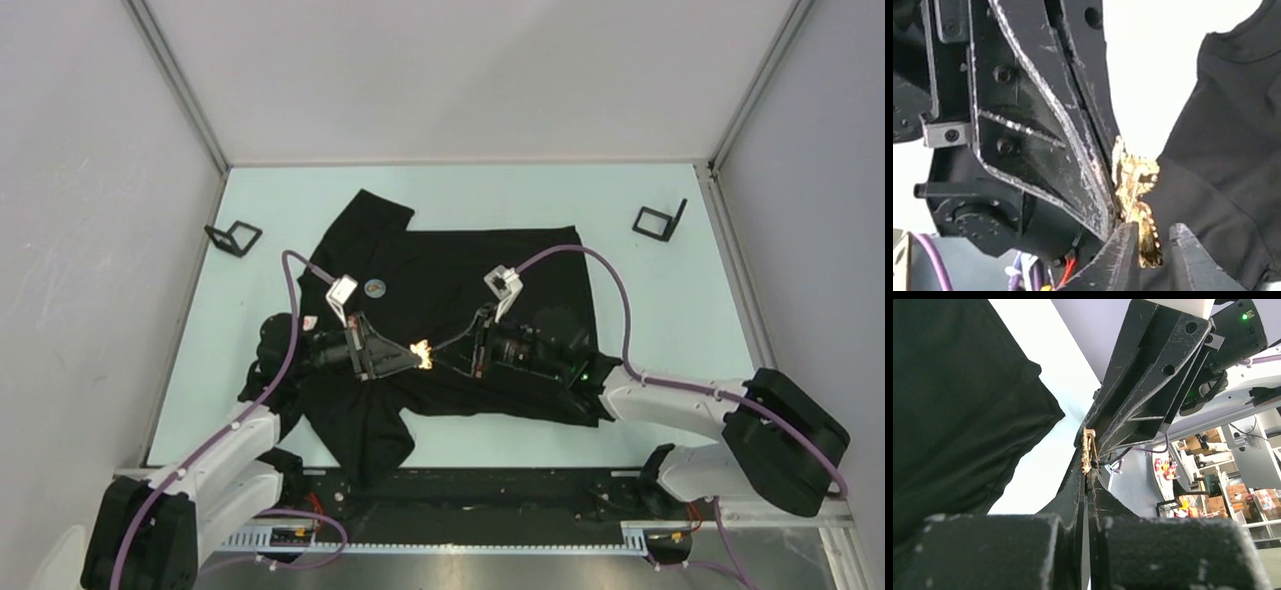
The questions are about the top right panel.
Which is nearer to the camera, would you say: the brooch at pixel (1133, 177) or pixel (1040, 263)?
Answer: the brooch at pixel (1133, 177)
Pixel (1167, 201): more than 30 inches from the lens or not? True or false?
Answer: false
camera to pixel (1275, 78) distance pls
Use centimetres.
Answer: 36.7 centimetres
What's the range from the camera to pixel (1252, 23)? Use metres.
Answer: 0.413 metres
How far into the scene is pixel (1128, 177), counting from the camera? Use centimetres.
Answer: 16.2 centimetres
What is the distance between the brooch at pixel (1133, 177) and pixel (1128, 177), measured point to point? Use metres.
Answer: 0.002 metres
